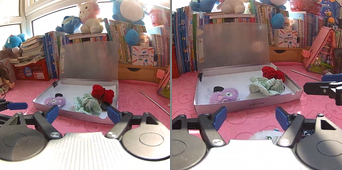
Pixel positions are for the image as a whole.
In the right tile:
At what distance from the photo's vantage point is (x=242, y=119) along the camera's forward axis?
0.829ft

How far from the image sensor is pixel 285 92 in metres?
0.35

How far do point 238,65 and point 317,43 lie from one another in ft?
1.35

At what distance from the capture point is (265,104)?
0.944ft

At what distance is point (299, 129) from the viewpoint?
7.7 centimetres

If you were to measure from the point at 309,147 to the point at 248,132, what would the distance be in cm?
18.8

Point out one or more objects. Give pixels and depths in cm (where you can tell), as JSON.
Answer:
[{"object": "silver box", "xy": [248, 104], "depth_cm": 27.1}, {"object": "lid", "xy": [233, 46], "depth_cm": 45.2}, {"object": "green checked cloth", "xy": [265, 86], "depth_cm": 31.8}, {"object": "purple plush", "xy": [224, 95], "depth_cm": 26.6}, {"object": "black round cap", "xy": [218, 89]}, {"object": "black binder clip", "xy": [200, 76], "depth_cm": 34.9}]

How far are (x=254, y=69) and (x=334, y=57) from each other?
386mm

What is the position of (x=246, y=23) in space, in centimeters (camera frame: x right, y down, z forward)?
(-4.4, -26.7, 44.4)

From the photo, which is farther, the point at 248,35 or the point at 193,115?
the point at 248,35

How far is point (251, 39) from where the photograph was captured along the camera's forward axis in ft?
1.53

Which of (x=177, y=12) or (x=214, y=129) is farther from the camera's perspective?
(x=177, y=12)

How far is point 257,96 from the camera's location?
12.88 inches

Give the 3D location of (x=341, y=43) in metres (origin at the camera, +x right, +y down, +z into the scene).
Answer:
(0.637, -0.305, 0.628)

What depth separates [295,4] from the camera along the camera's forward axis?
0.54 m

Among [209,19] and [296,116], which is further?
[209,19]

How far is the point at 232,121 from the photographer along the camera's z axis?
245 millimetres

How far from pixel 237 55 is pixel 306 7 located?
519mm
